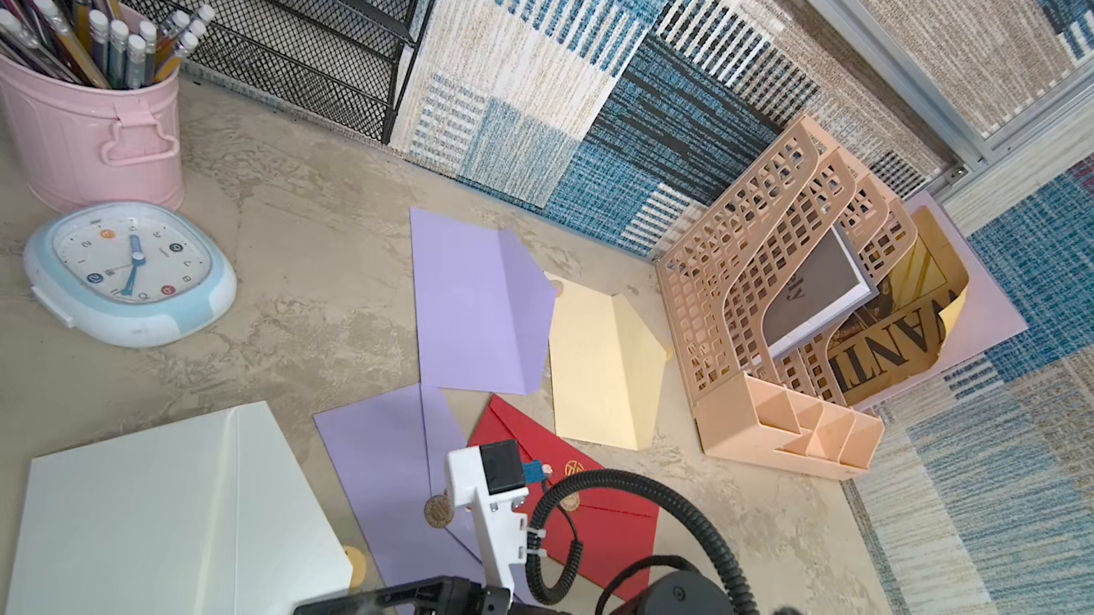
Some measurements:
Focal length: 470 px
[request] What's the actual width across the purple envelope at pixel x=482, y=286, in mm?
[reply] Around 146 mm.
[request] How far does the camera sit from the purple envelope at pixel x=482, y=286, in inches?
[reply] Around 21.1 in.
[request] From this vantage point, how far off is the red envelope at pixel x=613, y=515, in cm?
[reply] Around 47.8 cm.
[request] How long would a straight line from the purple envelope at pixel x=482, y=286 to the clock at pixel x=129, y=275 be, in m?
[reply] Around 0.293 m.
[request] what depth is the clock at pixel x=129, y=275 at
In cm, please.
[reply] Around 31.4 cm.
